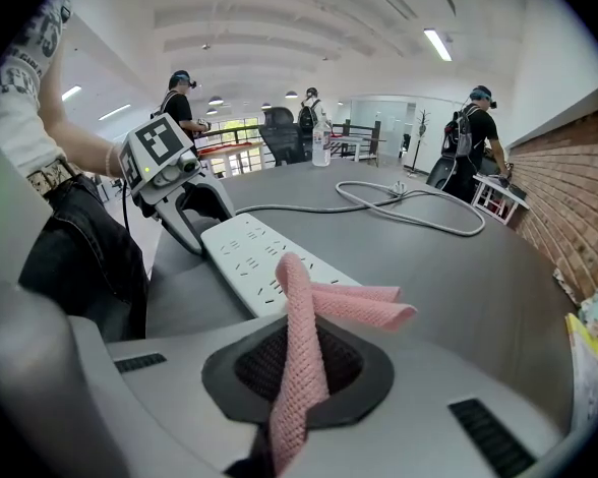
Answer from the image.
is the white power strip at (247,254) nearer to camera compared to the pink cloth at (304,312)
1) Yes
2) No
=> 2) No
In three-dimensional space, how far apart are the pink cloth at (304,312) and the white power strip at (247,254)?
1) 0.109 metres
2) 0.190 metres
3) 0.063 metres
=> 1) 0.109 metres
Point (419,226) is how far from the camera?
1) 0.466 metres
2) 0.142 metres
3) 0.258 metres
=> 3) 0.258 metres
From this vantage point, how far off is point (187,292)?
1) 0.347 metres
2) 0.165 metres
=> 2) 0.165 metres
